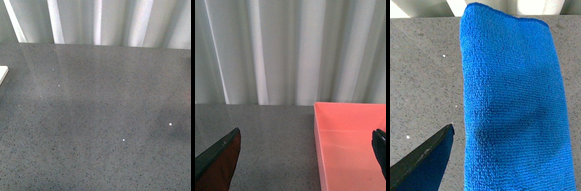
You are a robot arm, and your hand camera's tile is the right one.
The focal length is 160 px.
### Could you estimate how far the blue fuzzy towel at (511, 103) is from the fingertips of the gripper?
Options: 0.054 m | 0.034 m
0.034 m

